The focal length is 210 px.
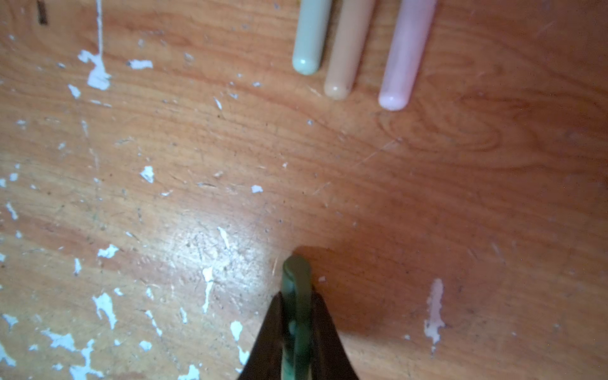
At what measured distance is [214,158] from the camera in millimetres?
92

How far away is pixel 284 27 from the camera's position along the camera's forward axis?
81 millimetres

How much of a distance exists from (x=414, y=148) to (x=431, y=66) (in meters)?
0.028

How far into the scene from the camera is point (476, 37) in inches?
2.96

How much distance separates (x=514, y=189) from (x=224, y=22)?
0.418 feet

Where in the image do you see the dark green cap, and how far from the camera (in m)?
[297,273], 0.088 m

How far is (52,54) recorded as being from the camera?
9.3 centimetres

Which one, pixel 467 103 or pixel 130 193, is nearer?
pixel 467 103

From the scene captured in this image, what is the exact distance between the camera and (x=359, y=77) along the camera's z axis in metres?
0.081

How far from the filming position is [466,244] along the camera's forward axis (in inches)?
3.41

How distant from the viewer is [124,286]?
0.352 ft

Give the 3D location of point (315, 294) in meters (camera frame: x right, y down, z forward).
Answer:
(0.008, 0.044, 0.091)

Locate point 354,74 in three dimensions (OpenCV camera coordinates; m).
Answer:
(0.020, -0.037, 0.076)

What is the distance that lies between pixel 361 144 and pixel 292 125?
0.094ft

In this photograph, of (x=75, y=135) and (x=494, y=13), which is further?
(x=75, y=135)

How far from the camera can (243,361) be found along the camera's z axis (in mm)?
106

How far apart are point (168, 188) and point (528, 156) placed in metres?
0.146
